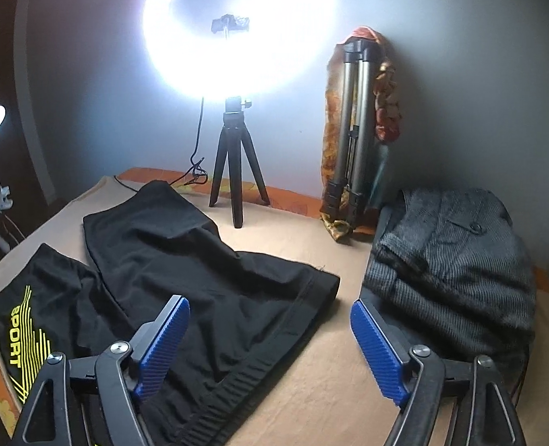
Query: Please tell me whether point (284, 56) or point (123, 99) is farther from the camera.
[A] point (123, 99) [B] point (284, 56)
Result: [A]
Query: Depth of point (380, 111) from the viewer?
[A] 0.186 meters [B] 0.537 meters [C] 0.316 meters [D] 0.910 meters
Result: [C]
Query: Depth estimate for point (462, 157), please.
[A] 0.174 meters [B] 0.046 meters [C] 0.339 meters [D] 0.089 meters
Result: [C]
